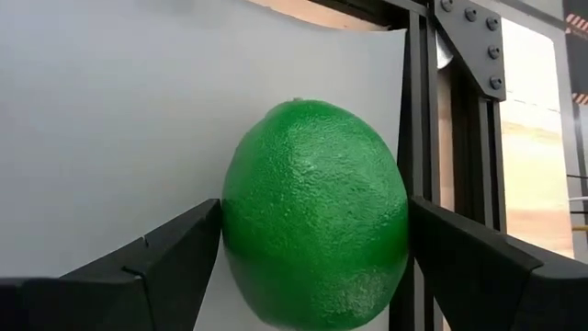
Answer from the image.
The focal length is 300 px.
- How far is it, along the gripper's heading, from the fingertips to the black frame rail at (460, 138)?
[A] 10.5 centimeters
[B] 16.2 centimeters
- [A] 10.5 centimeters
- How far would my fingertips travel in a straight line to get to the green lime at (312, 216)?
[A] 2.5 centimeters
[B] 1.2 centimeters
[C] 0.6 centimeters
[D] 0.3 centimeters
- [A] 2.5 centimeters
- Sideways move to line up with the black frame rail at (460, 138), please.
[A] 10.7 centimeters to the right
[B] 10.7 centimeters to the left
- [A] 10.7 centimeters to the right
